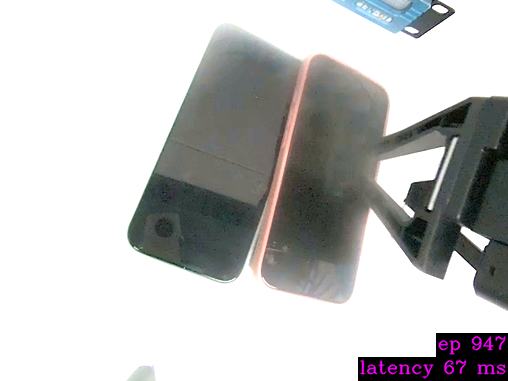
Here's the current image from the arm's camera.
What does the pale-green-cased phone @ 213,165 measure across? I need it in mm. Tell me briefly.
About 68 mm.
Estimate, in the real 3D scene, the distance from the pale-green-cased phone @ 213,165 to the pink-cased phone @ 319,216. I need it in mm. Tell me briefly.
Around 75 mm, point to point.
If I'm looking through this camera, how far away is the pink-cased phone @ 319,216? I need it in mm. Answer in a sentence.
I'd say 236 mm.
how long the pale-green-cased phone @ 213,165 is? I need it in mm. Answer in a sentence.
I'd say 147 mm.
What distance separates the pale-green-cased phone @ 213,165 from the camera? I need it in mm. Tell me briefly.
Looks like 219 mm.
